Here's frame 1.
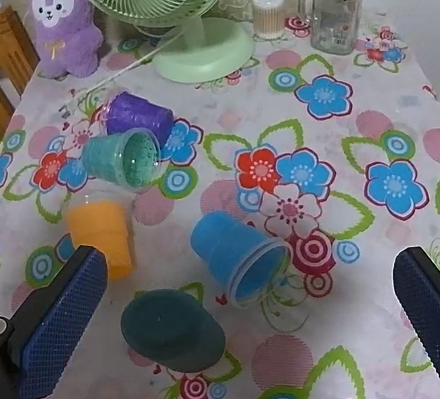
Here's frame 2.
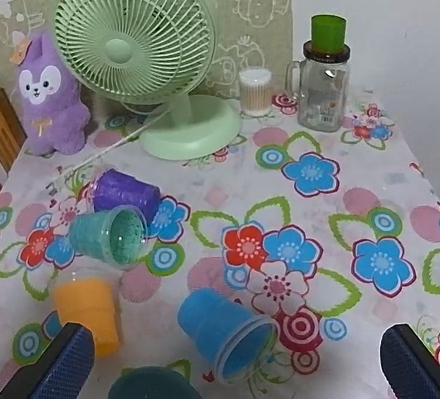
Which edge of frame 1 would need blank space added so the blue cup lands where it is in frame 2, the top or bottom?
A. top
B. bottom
A
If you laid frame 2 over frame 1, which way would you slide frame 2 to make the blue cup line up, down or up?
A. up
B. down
A
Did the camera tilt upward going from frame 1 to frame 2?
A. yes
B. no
A
